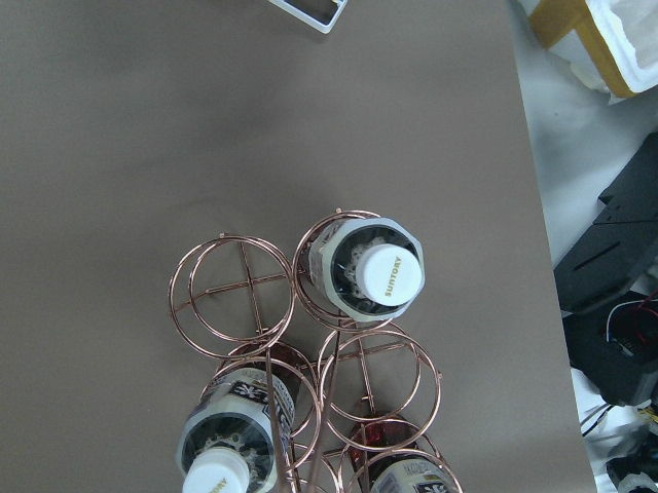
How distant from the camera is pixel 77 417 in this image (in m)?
0.438

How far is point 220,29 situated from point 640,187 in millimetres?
454

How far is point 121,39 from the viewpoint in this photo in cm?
43.4

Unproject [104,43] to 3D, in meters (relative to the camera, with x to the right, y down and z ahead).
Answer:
(-0.205, -0.187, 0.433)

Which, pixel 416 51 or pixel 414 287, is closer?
pixel 414 287

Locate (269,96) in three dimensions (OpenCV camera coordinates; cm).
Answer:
(-5.5, -14.2, 44.3)

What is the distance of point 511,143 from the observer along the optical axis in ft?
1.491

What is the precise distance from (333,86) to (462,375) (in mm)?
299

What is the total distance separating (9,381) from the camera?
43.4 cm

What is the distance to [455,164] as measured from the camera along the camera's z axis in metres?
0.453

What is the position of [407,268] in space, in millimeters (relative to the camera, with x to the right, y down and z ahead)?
(40, 10, 244)

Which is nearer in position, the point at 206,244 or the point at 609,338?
the point at 206,244

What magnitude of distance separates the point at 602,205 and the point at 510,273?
20.2 centimetres

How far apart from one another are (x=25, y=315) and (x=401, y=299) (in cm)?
36.8

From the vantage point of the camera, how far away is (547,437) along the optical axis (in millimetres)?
461

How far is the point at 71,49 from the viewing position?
1.416ft

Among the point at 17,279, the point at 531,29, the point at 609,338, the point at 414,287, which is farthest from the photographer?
the point at 531,29

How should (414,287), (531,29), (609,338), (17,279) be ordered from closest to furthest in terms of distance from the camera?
1. (414,287)
2. (17,279)
3. (609,338)
4. (531,29)

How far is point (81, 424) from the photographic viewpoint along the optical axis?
439 mm

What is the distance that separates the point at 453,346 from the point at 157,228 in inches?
11.75

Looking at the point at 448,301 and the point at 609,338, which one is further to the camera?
the point at 609,338

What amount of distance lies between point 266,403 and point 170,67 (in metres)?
0.316

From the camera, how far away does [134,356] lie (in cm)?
44.0
